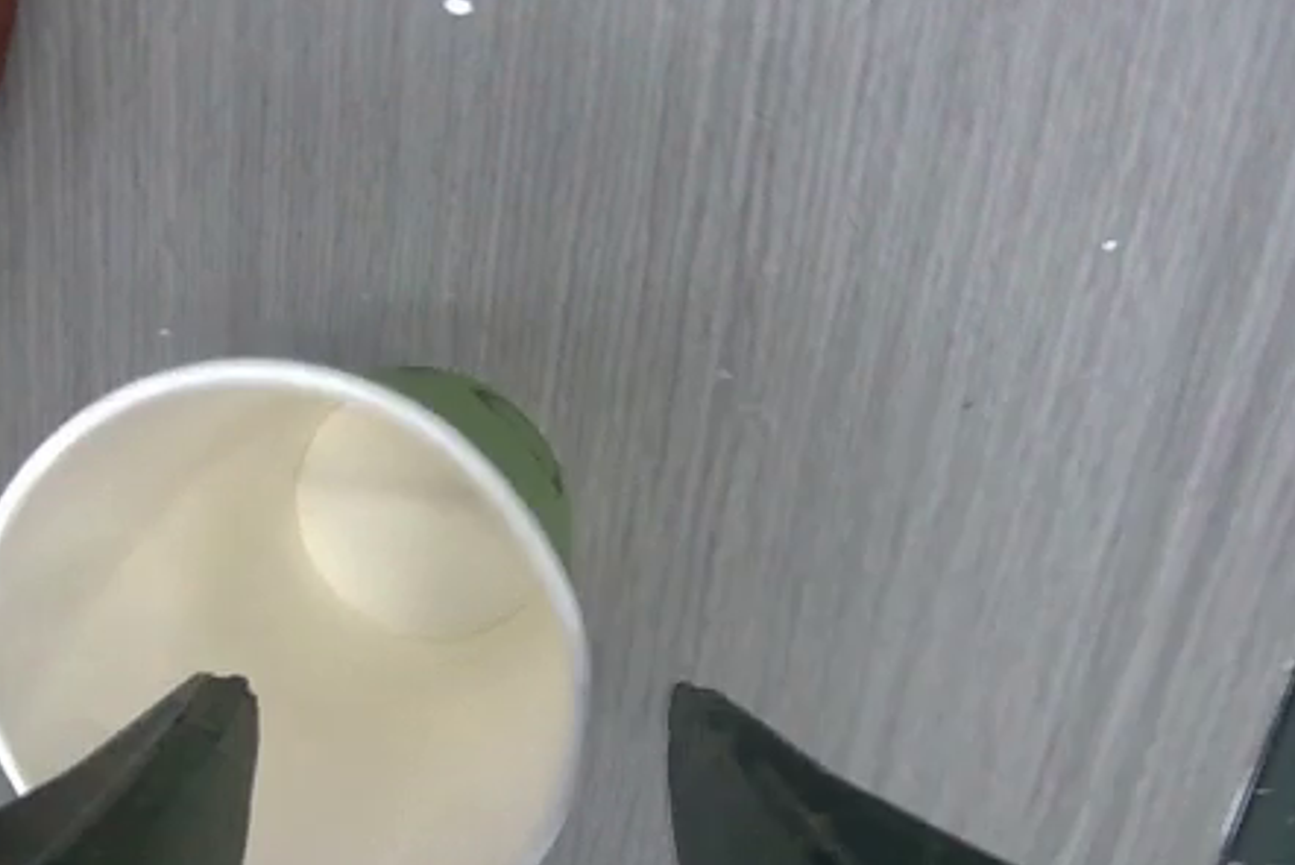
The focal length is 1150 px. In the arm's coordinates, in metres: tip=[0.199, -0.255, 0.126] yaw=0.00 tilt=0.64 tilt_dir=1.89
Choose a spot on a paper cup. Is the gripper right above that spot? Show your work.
Paper cup: pixel (326, 538)
Where the gripper would land: (579, 507)
Error right in the picture ≈ -0.056 m
Error up in the picture ≈ -0.008 m
Picture right, in the arm's axes = (cos(yaw), sin(yaw)) = (cos(0.00), sin(0.00)) = (1.000, 0.000)
Picture up, in the arm's axes = (-sin(yaw), cos(yaw)) = (0.000, 1.000)
Move = error right · picture right + error up · picture up = -0.056 · (1.000, 0.000) + (-0.008) · (0.000, 1.000) = (-0.056, -0.008) m
Target = tip + move = (0.199, -0.255) + (-0.056, -0.008) = (0.143, -0.263) m
Length of the move = √((-0.056)² + (-0.008)²) = 0.057 m
Lined up (within 0.02 m)? 0.057 ≥ 0.02, so no
